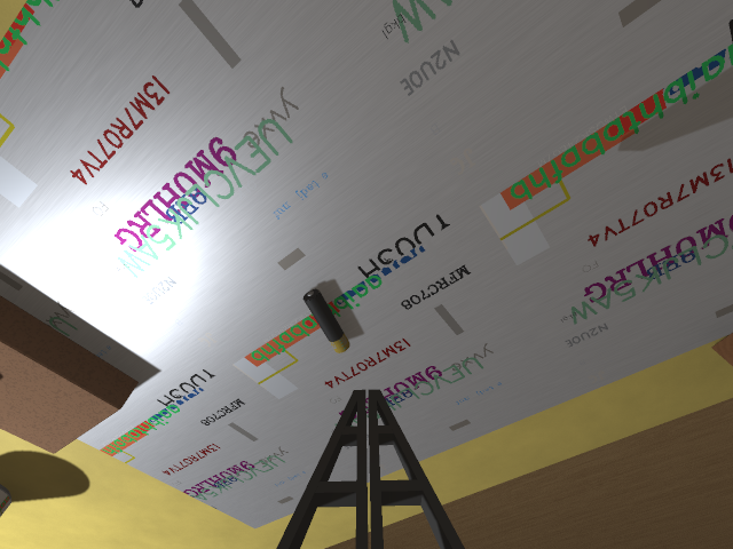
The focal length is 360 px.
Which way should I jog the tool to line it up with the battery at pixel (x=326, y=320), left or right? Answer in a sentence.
To grasp the battery at pixel (x=326, y=320), the jaws have to slide left.
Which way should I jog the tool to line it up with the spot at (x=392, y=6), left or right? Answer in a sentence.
To grasp the spot at (x=392, y=6), the jaws have to slide right.
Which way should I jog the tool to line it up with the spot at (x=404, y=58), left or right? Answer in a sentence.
To grasp the spot at (x=404, y=58), the jaws have to slide right.
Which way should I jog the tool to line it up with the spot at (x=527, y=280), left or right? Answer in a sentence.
To grasp the spot at (x=527, y=280), the jaws have to slide right.
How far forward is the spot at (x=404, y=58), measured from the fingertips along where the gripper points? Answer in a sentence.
The approach depth from the fingertips to the spot at (x=404, y=58) is about 84 mm.
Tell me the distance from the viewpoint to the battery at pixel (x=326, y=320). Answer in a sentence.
The image puts the battery at pixel (x=326, y=320) at a depth of 211 mm.
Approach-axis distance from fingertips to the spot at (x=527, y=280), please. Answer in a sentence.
Along the gripper's pointing direction, the spot at (x=527, y=280) lies ahead of the fingertips by 84 mm.
